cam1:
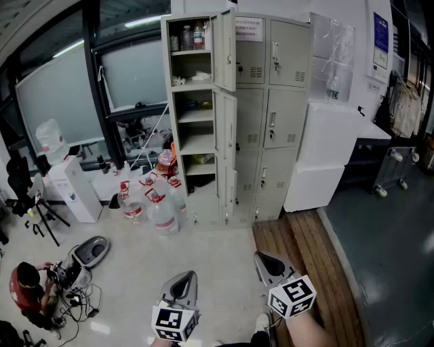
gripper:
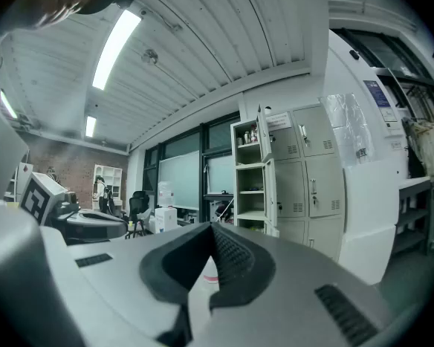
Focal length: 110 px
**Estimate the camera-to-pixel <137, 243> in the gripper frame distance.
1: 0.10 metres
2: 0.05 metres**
2

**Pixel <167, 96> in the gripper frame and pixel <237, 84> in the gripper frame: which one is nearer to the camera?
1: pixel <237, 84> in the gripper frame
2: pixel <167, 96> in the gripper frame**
1

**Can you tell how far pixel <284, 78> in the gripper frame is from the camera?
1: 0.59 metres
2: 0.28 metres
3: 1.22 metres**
3

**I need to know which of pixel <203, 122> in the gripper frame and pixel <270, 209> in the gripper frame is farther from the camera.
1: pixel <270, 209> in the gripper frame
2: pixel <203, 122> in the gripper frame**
2

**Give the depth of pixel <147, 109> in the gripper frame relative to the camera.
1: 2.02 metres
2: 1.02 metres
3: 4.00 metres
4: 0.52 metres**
1

